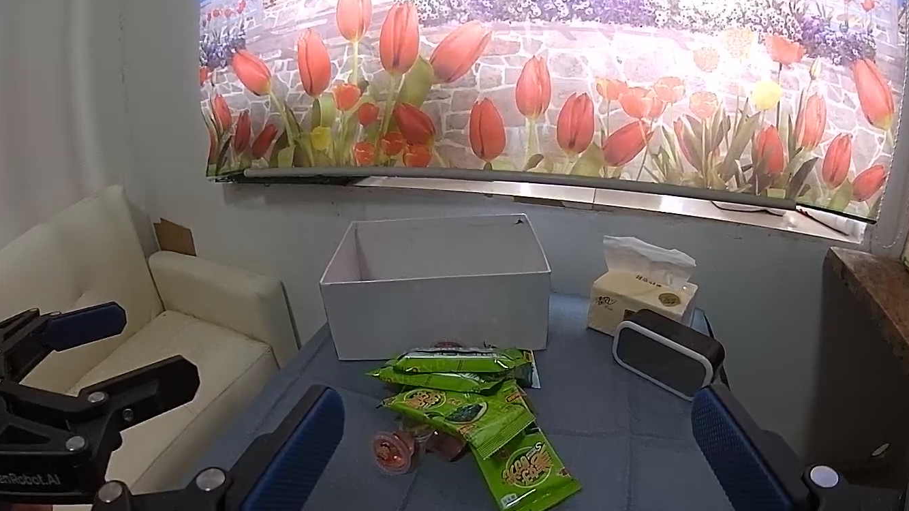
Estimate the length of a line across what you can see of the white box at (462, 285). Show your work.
Real span ≈ 28.1 cm
Edge pixels: (322, 292), (549, 281)
Span in the image = sqrt((549 - 322)^2 + (292 - 281)^2) = 227 px
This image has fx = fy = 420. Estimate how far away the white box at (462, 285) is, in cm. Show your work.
Distance from the camera = focal length * real span / span in the image = 420 * 28.1 / 227 = 52.0 cm
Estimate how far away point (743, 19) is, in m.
0.485
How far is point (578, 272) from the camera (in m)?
0.767
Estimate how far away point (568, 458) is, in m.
0.399
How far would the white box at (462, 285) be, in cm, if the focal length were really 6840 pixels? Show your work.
Distance from the camera = focal length * real span / span in the image = 6840 * 28.1 / 227 = 846.7 cm
